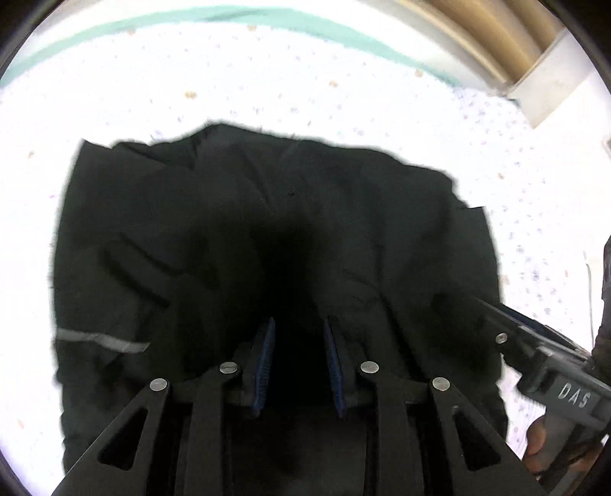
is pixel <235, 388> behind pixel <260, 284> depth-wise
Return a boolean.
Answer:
False
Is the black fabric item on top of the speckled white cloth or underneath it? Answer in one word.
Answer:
Top
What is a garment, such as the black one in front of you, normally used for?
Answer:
It is worn to cover the body.
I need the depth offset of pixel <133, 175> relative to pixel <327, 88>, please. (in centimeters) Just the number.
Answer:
-15.2
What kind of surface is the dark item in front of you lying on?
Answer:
A white speckled cloth
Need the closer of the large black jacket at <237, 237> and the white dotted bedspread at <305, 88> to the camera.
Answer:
large black jacket
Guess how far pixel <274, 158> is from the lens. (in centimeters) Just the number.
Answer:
21.0
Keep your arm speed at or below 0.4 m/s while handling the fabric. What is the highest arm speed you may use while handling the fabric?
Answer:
0.4 m/s
